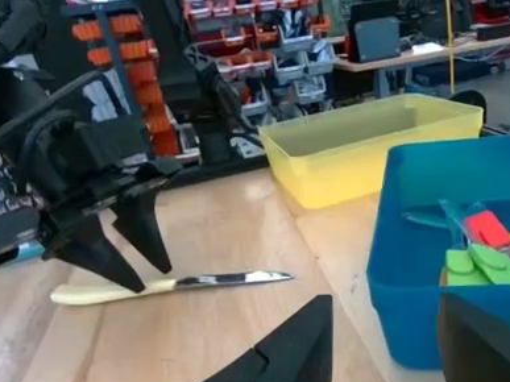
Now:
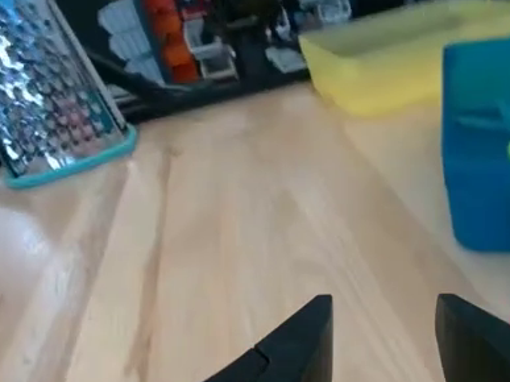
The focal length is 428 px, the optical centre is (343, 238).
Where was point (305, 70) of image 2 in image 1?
[266, 158]
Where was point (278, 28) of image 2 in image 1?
[247, 112]
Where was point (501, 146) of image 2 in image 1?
[444, 247]
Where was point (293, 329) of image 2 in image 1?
on the gripper
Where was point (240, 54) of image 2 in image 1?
[204, 142]
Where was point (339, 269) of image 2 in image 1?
out of view
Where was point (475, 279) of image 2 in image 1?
out of view
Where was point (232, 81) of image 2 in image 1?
[197, 166]
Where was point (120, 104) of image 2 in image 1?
hidden
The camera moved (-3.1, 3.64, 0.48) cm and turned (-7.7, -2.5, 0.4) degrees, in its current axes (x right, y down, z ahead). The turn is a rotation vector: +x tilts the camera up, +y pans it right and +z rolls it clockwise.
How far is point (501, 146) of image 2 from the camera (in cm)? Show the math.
Match in image 1: (444, 247)
Lens distortion: small
With the camera's turn undone = (444, 247) rotated by (7.7, 2.5, -0.4) degrees = (465, 188)
Disparity in y = 188 − 146 = 42 px
Pixels from centre = 188 − 238 = -50 px
Depth = (focal length × move down − pixels from centre × move ahead) / disparity = (428 × 3.64 − (-50) × 0.48) / 42 = (1557.92 − (-24)) / 42 = 1581.92 / 42 = 37.7 cm
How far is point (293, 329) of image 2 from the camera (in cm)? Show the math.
Match in image 1: it moves with the camera, so can't triangulate
Depth by eye ≈ 8.2 cm
